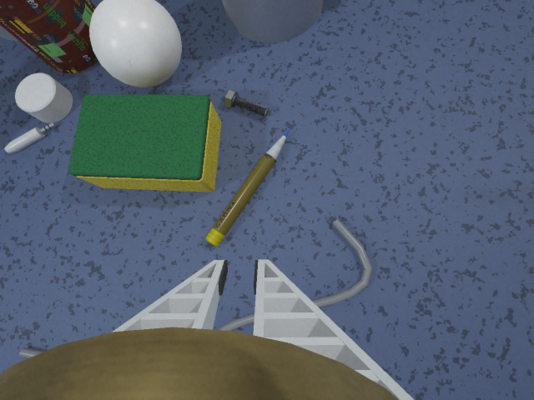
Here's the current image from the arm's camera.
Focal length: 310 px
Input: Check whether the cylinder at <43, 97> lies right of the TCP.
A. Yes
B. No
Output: B. No
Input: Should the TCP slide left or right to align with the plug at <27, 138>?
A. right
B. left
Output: B. left
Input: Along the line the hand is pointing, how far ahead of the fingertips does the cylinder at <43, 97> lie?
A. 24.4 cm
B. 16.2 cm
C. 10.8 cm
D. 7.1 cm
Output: B. 16.2 cm
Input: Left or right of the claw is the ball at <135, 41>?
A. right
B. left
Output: B. left
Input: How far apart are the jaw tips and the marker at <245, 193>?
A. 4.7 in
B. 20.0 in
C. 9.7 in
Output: A. 4.7 in
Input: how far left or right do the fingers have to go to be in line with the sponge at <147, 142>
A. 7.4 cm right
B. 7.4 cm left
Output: B. 7.4 cm left
